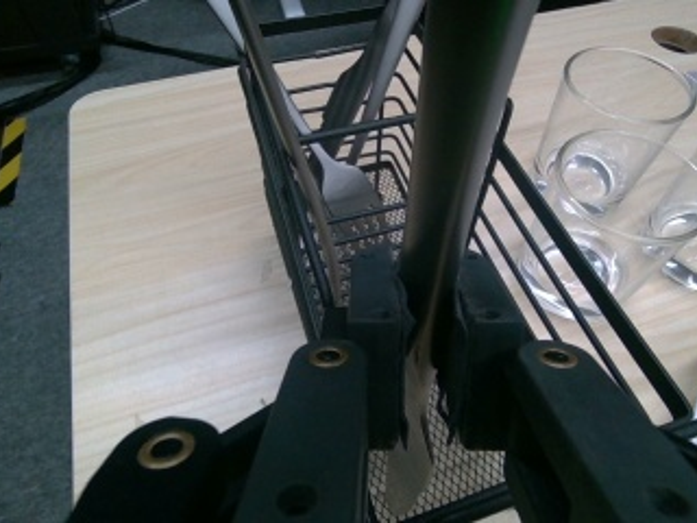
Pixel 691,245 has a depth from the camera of 25.6 cm.
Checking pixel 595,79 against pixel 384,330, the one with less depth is pixel 384,330.
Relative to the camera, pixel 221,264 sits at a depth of 29.4 cm.
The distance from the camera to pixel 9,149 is 128.3 cm.
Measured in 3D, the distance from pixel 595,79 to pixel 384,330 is 29.2 cm.
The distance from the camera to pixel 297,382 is 6.7 cm.
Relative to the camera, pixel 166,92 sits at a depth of 39.5 cm.
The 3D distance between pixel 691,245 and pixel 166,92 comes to 39.3 cm.
